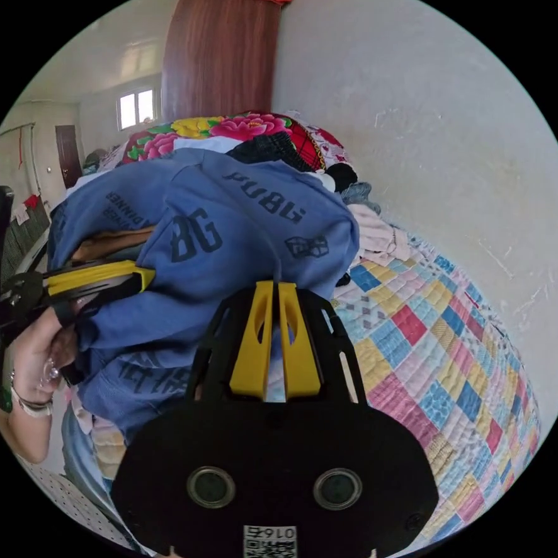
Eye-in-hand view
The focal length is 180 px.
Question: How far from the camera would you say the point at (x=377, y=361) is? A rough figure will do.
Answer: About 22 centimeters.

Question: distance from the point at (x=419, y=233) to the point at (x=419, y=378)? A rough figure will do.
Answer: About 46 centimeters.

Question: Depth reading at the point at (x=387, y=410)? A rough figure will do.
Answer: About 16 centimeters.

Question: Is distance camera to the point at (x=419, y=233) smaller than 90 centimeters? Yes or no?
Answer: Yes.

Question: Along the viewing direction, how far away is the point at (x=393, y=162)? A rough figure will do.
Answer: About 43 centimeters.

Question: Can you measure the point at (x=393, y=162) to the point at (x=425, y=263)? A rough figure will do.
Answer: About 34 centimeters.

Question: The point at (x=279, y=147) — depth? A rough figure will do.
Answer: About 41 centimeters.

